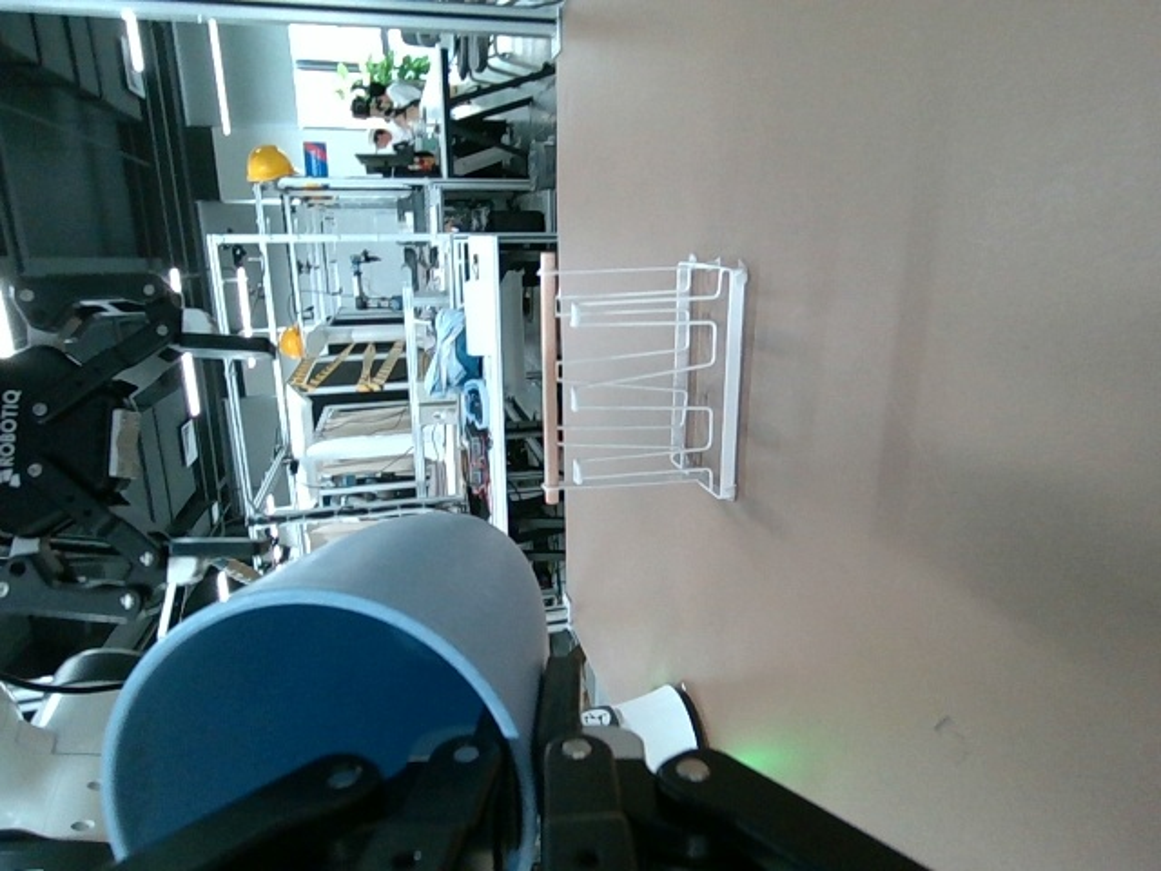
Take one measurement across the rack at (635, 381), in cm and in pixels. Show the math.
Real size ≈ 29.1 cm
Opposite edges: (644, 485), (653, 268)
Apparent size = √((653 − 644)² + (485 − 268)²) = 217 px
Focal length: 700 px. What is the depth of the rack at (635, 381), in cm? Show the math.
Distance from the camera = focal length × real size / apparent size = 700 × 29.1 / 217 = 93.9 cm
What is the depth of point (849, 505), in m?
0.533
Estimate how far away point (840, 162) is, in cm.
50.5
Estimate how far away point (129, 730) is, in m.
0.131
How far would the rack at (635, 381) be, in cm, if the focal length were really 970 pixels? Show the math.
Distance from the camera = focal length × real size / apparent size = 970 × 29.1 / 217 = 130.1 cm
